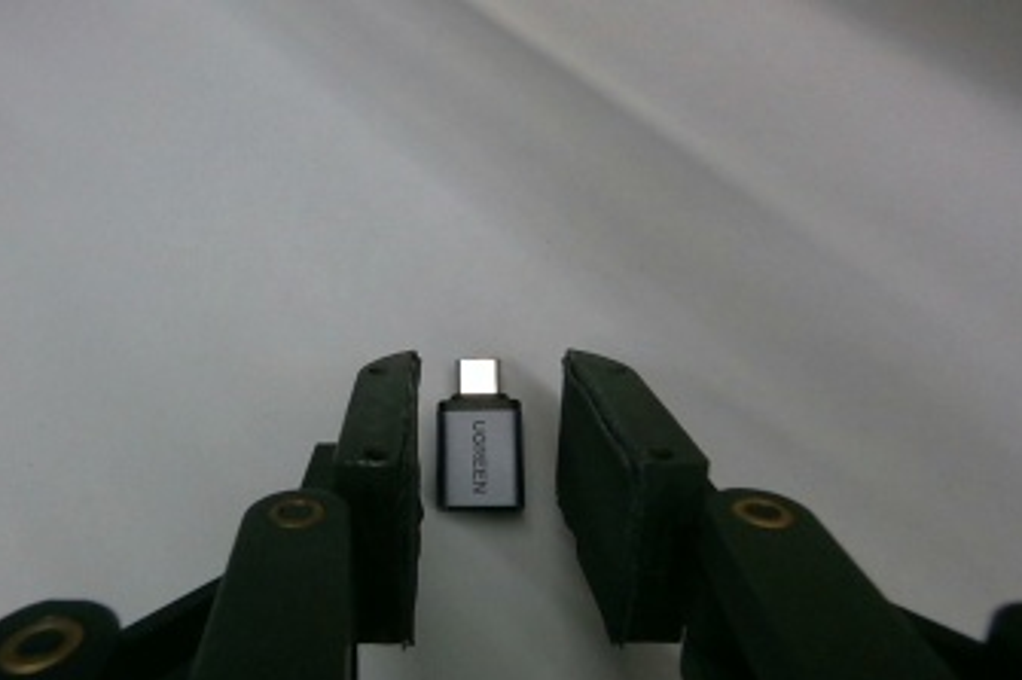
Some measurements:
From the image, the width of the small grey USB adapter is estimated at 13 mm.
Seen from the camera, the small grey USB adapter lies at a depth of 112 mm.
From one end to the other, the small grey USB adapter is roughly 25 mm.
